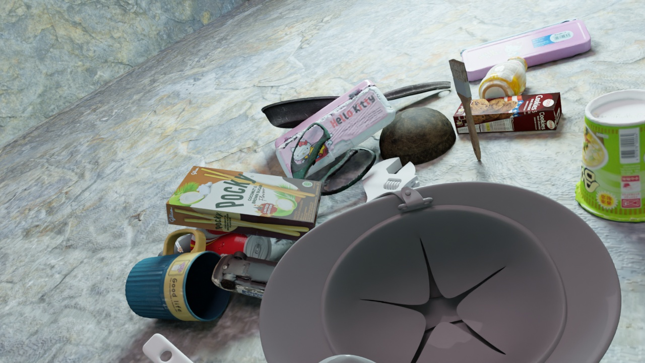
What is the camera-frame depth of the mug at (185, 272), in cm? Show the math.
Opposite edges: (125, 292), (231, 292)
True size across the view ≈ 13.4 cm
Size in the image = 231 - 125 = 106 px
Focal length ≈ 460 px
Distance = focal length × true size / size in the image = 460 × 13.4 / 106 = 58.2 cm
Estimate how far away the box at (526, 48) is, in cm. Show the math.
Opposite edges: (465, 66), (589, 33)
True size across the view ≈ 24.2 cm
Size in the image = √((589 - 465)² + (66 - 33)²) = 128 px
Distance = focal length × true size / size in the image = 460 × 24.2 / 128 = 87.0 cm
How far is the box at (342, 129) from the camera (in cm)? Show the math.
Opposite edges: (281, 167), (384, 96)
True size across the view ≈ 20.7 cm
Size in the image = √((384 - 281)² + (167 - 96)²) = 125 px
Distance = focal length × true size / size in the image = 460 × 20.7 / 125 = 76.2 cm
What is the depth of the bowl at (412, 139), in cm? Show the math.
Opposite edges: (379, 136), (455, 136)
True size across the view ≈ 12.0 cm
Size in the image = 455 - 379 = 76 px
Distance = focal length × true size / size in the image = 460 × 12.0 / 76 = 72.6 cm
